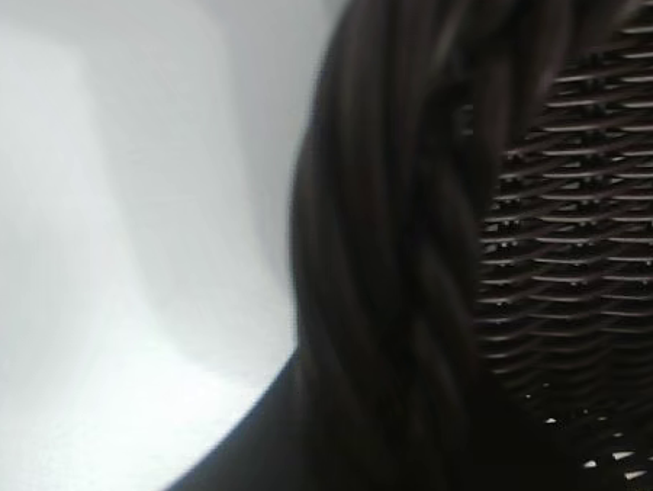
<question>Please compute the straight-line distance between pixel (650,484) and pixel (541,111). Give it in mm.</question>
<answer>around 112 mm</answer>
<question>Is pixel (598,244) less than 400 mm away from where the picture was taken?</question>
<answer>yes</answer>
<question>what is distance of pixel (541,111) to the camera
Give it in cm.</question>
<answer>around 19.9 cm</answer>
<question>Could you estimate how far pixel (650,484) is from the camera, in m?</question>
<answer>around 0.217 m</answer>
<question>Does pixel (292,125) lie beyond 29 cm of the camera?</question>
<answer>no</answer>
